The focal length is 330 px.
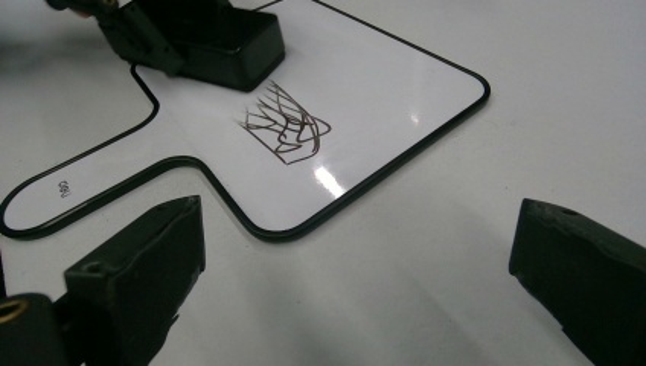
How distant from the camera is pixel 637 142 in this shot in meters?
0.162

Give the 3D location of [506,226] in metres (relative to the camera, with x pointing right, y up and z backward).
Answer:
(0.079, -0.018, -0.140)

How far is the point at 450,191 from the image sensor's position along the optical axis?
0.153 metres

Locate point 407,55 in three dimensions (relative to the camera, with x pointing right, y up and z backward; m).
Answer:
(0.057, 0.085, -0.218)

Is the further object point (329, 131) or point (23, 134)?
point (23, 134)

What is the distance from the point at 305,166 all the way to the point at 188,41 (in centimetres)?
11.0

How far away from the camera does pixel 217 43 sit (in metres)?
0.193

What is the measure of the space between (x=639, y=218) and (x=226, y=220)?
17.7 cm

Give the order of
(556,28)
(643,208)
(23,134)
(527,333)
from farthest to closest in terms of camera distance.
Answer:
(556,28) → (23,134) → (643,208) → (527,333)

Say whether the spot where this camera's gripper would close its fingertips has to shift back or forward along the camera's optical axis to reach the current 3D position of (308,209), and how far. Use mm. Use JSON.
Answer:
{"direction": "forward", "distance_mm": 37}

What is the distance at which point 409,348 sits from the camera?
0.377 ft

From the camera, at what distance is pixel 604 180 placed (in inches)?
5.90

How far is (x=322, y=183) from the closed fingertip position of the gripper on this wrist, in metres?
0.047

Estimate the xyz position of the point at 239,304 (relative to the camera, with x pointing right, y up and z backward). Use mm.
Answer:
(-32, -47, -129)

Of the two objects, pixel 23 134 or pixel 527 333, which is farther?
pixel 23 134

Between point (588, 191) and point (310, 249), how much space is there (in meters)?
0.127

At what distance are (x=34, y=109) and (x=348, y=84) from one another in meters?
0.210

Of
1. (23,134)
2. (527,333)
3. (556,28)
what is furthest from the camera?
(556,28)

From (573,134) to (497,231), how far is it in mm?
77

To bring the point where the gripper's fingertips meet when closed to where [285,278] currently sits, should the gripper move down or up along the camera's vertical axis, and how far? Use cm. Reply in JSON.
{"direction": "down", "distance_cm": 3.0}

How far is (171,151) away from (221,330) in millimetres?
102

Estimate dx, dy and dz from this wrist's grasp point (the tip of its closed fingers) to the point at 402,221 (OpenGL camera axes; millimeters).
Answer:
(27, -8, -33)

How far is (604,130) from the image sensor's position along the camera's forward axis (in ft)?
0.552

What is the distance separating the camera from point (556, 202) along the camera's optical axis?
0.146 m

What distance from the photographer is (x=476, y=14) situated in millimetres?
250

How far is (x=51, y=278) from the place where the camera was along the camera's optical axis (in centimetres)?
14.2
